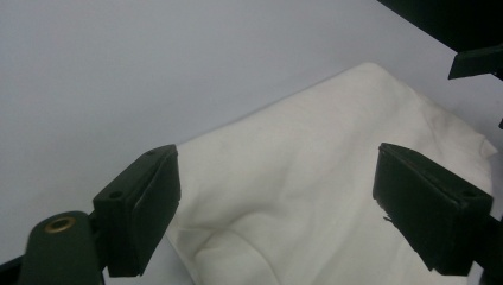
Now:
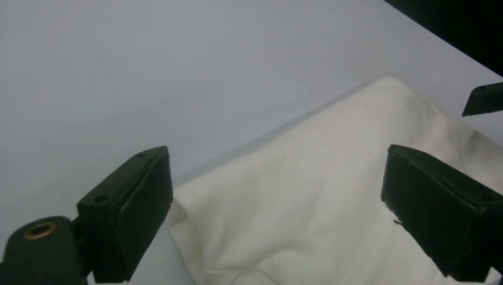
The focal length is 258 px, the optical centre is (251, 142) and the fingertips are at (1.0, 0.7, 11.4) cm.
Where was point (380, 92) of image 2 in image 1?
[359, 75]
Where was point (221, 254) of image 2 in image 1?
[195, 214]
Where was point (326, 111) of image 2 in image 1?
[306, 92]
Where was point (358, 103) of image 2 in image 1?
[338, 85]
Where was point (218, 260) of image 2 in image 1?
[192, 219]
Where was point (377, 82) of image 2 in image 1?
[358, 67]
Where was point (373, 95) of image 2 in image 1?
[352, 78]
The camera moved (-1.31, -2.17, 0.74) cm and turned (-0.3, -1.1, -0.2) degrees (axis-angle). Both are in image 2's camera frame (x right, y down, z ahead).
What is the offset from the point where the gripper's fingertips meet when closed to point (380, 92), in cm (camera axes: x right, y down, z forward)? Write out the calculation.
In image 1: (359, 75)
Lens distortion: small
With the camera's turn undone = (359, 75) rotated by (0.3, 1.1, 0.2) degrees = (365, 73)
Parallax in y = 73 - 92 = -19 px
Pixels from centre = 73 - 142 = -69 px
Depth = (focal length × move down - pixels from centre × move ahead) / parallax = (258 × (-2.17) - (-69) × 0.74) / (-19) = (-559.86 - (-51.06)) / (-19) = -508.8 / (-19) = 26.8 cm
Right of the camera = (x - centre x) × depth / focal length = (380 - 251) × 26.8 / 258 = 13.4 cm
Down from the camera = (y - centre y) × depth / focal length = (92 - 142) × 26.8 / 258 = -5.2 cm
From the fingertips = (right, down, depth) - fingertips = (13.4, -5.2, 26.8) - (1.0, 0.7, 11.4) = (12.4, -5.9, 15.4) cm
Between the fingers? no
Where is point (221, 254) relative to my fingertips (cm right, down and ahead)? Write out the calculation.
In image 1: (195, 214)
Lens distortion: small
With the camera's turn undone = (195, 214) rotated by (0.3, 1.1, 0.2) degrees = (200, 212)
Parallax in y = 212 - 254 = -42 px
Pixels from centre = 212 - 142 = 70 px
Depth = (focal length × move down - pixels from centre × move ahead) / parallax = (258 × (-2.17) - 70 × 0.74) / (-42) = (-559.86 - 51.8) / (-42) = -611.66 / (-42) = 14.6 cm
Right of the camera = (x - centre x) × depth / focal length = (221 - 251) × 14.6 / 258 = -1.7 cm
Down from the camera = (y - centre y) × depth / focal length = (254 - 142) × 14.6 / 258 = 6.3 cm
From the fingertips = (right, down, depth) - fingertips = (-1.7, 6.3, 14.6) - (1.0, 0.7, 11.4) = (-2.7, 5.6, 3.2) cm
Between the fingers? no
